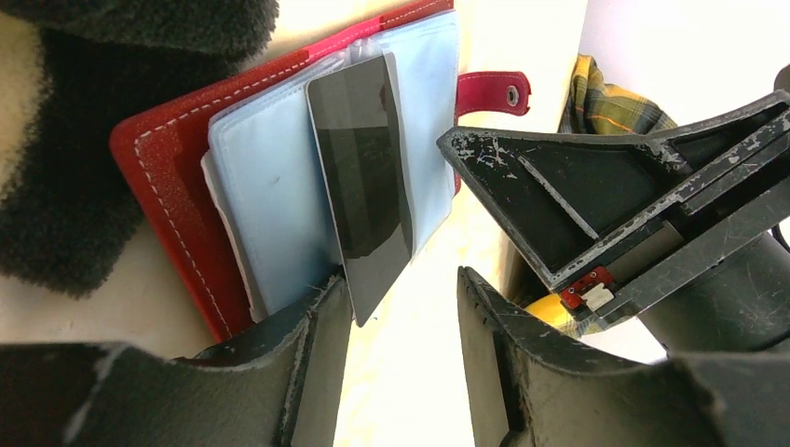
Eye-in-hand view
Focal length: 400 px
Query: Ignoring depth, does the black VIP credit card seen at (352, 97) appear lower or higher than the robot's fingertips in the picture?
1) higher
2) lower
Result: 1)
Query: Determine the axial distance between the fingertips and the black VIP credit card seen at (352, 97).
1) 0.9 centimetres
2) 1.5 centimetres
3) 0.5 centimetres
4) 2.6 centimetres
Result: 4)
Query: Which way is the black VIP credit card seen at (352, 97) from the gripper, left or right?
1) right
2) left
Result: 2)
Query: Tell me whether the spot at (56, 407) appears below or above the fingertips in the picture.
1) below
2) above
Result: 1)
